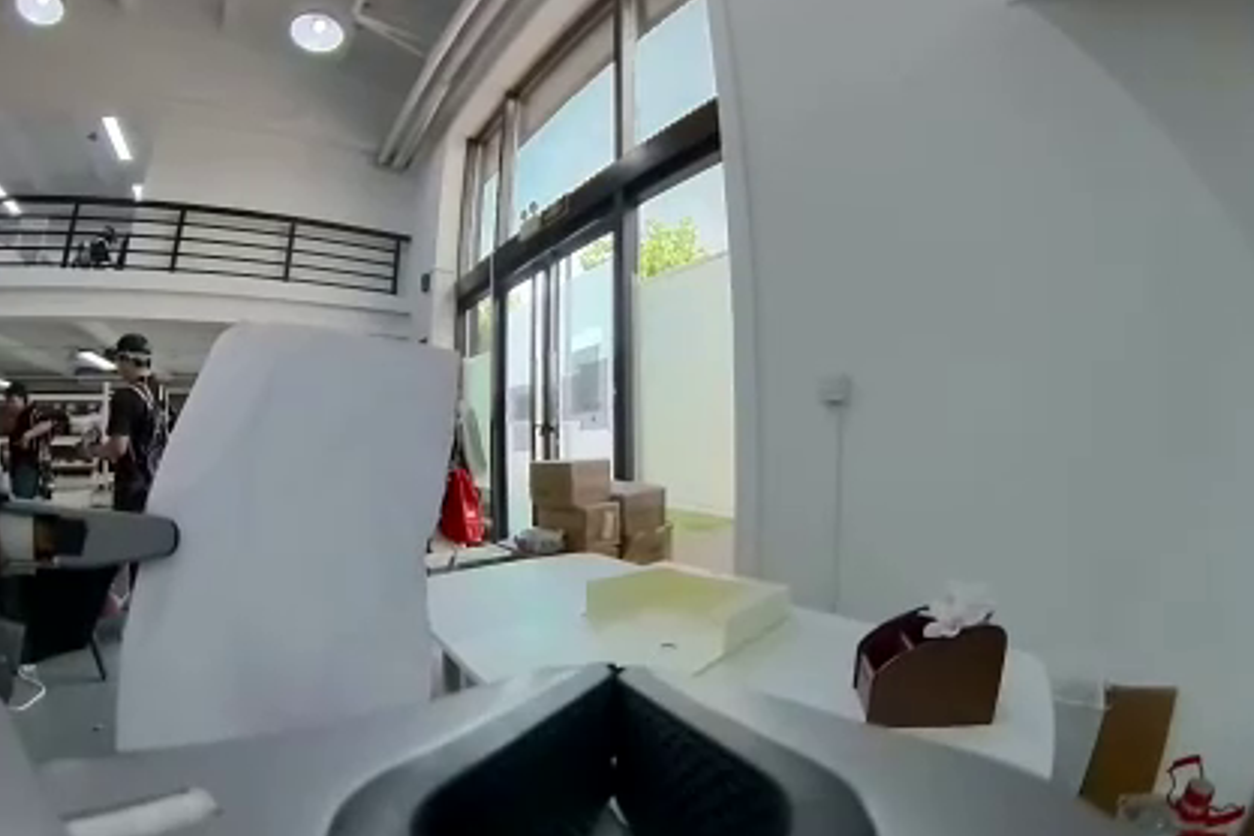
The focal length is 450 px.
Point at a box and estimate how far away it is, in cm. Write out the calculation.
Position in the image: (566, 485)
Edges: (530, 484), (608, 484)
Span in pixels = 608 - 530 = 78 px
Actual span: about 30.4 cm
Depth = focal length * actual span / span in pixels = 450 * 30.4 / 78 = 175.4 cm
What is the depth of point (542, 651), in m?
0.676
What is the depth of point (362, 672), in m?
0.270
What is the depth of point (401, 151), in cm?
463.5
